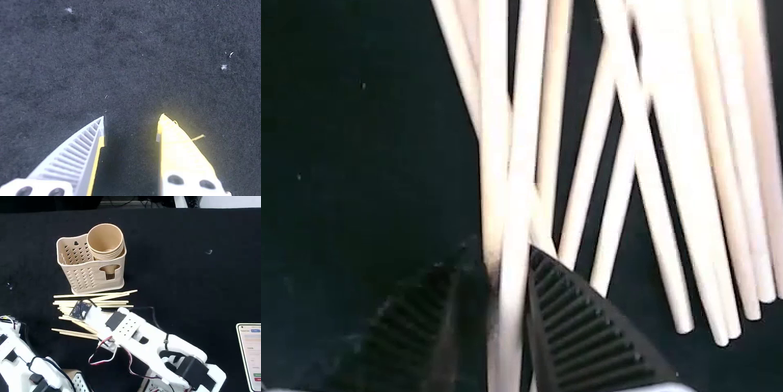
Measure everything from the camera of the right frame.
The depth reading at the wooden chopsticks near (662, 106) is 4.9 in.
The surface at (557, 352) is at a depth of 3.7 in.
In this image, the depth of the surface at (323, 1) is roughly 4.6 in.
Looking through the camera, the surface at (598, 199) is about 5.4 in away.
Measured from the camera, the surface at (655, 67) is 4.7 in away.
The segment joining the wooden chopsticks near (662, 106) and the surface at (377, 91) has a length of 3.0 in.
